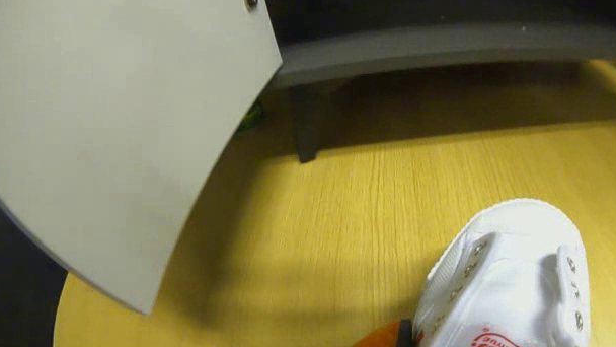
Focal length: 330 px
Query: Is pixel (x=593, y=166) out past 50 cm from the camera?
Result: No.
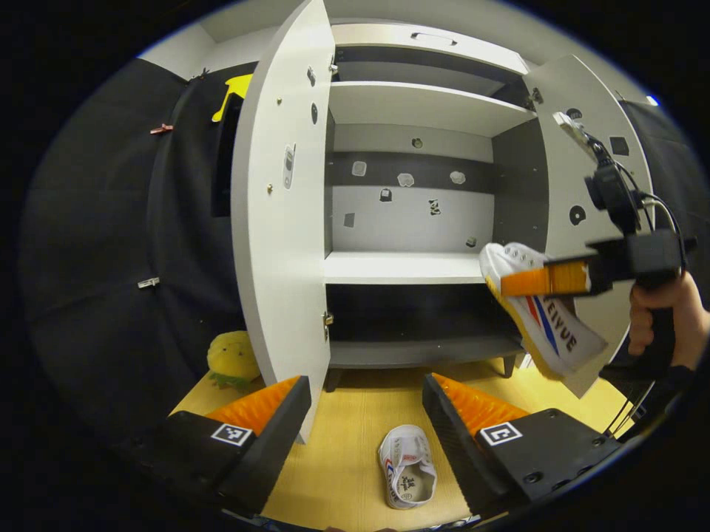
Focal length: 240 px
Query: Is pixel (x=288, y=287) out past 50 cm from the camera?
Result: No.
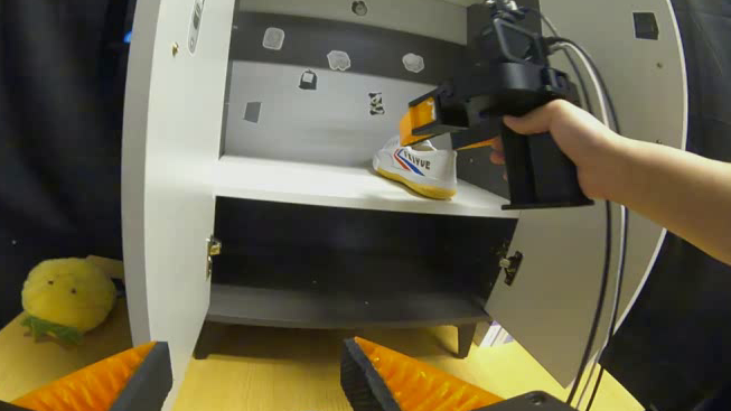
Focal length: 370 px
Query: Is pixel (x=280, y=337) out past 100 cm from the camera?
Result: No.
